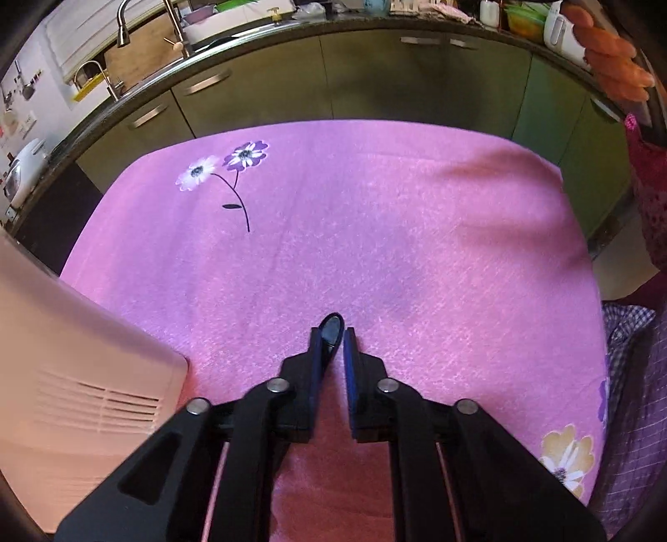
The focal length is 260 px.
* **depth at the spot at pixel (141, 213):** 21.6 cm
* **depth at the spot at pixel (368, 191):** 17.8 cm
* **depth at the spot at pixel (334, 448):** 10.3 cm
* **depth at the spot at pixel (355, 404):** 7.4 cm
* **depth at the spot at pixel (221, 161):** 23.0 cm
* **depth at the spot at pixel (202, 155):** 24.6 cm
